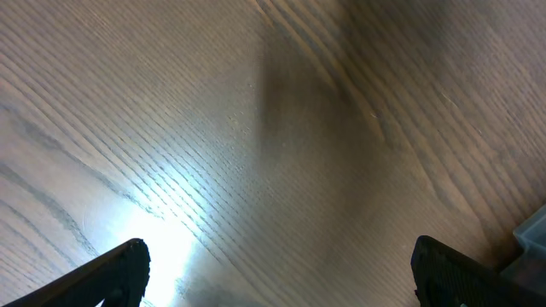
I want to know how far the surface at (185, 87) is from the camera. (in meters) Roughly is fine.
The surface at (185, 87) sits about 0.23 m away.
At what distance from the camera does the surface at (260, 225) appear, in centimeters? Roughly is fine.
25 cm, roughly.
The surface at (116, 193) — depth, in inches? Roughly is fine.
Close to 9 in.
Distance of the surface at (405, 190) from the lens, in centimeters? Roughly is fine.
26 cm from the camera.
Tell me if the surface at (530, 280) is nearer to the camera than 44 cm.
yes
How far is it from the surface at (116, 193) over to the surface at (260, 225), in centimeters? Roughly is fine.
Close to 13 cm.
